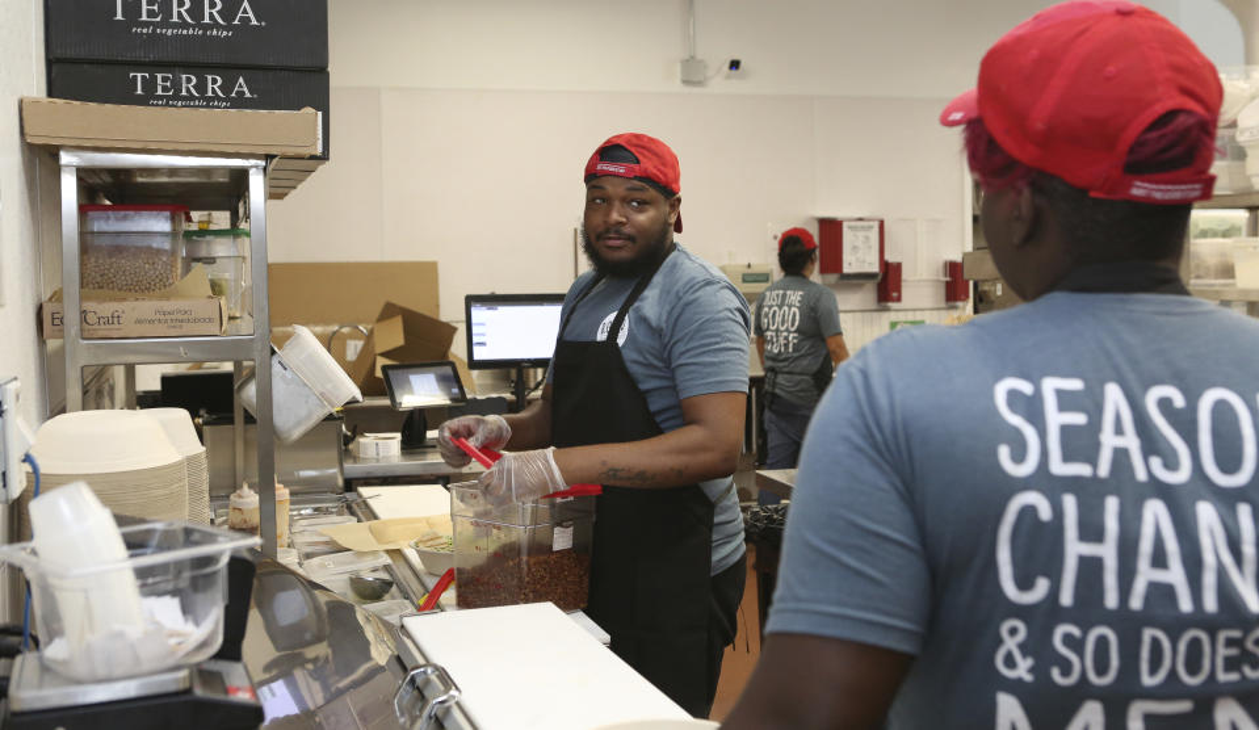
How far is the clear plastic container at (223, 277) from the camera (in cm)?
238.5
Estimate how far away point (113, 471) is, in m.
1.560
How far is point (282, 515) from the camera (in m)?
2.428
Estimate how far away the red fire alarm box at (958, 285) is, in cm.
739.1
